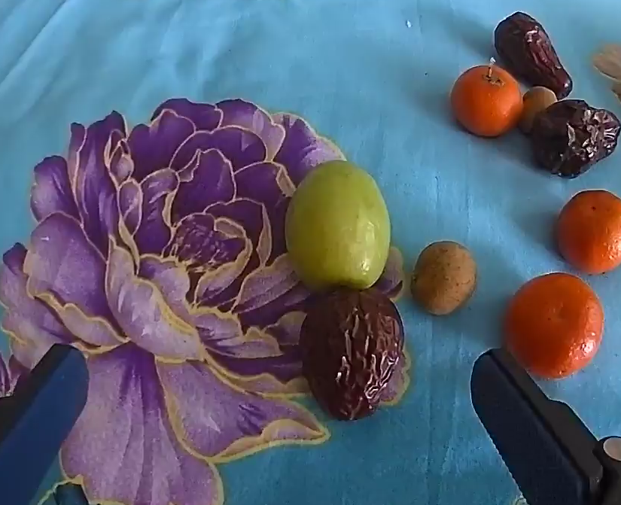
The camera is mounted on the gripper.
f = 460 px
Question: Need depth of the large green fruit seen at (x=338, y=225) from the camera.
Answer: Depth: 15.8 cm.

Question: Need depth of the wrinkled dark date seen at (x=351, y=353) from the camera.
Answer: Depth: 14.3 cm.

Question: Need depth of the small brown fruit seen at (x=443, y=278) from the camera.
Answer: Depth: 15.9 cm.

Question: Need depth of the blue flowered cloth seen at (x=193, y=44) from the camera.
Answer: Depth: 24.3 cm.

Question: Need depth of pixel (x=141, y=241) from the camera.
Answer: Depth: 18.5 cm.

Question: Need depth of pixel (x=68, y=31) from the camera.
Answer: Depth: 25.4 cm.

